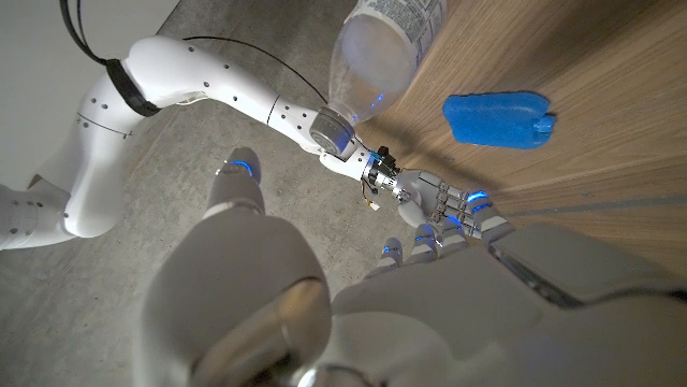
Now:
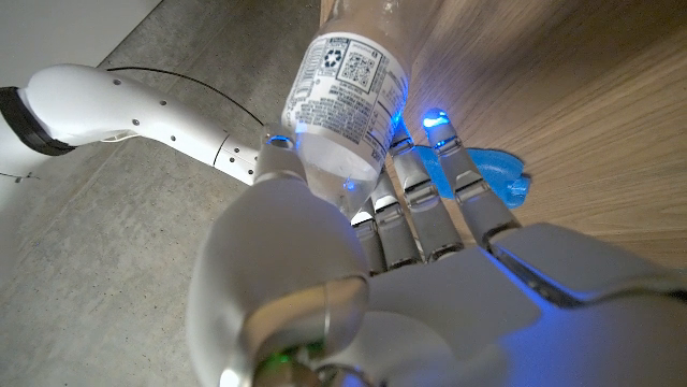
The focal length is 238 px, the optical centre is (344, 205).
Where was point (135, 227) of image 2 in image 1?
[190, 190]
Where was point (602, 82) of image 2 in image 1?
[618, 17]
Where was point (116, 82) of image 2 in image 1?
[191, 49]
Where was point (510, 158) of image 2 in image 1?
[537, 98]
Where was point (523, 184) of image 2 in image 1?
[548, 122]
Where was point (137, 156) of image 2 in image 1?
[187, 127]
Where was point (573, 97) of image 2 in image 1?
[594, 33]
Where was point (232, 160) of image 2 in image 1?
[283, 117]
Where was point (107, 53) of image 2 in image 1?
[156, 31]
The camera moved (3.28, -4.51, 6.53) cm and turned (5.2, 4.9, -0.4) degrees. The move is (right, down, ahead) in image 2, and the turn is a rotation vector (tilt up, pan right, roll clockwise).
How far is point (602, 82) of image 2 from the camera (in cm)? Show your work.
Match in image 1: (618, 17)
Lens distortion: small, but non-square pixels can throw off triangulation
Estimated depth ~ 16.6 cm
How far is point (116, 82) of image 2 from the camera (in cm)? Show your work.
Match in image 1: (191, 49)
Lens distortion: small, but non-square pixels can throw off triangulation
Estimated depth ~ 34.2 cm
